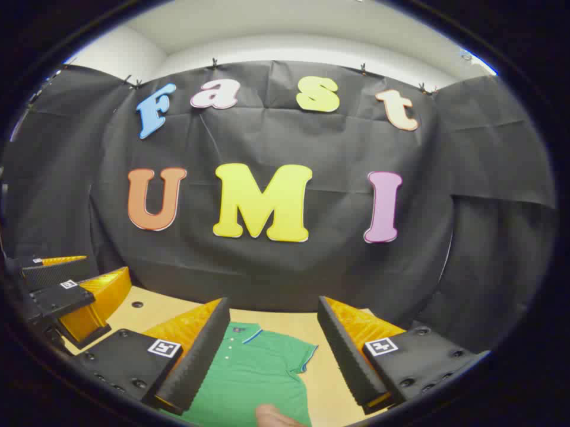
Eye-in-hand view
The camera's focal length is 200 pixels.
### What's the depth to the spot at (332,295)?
716 mm.

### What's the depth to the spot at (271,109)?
711 mm.

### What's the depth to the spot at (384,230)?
695 mm.

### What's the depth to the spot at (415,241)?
704 mm.

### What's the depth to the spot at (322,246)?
699 mm.

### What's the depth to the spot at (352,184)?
705 mm.

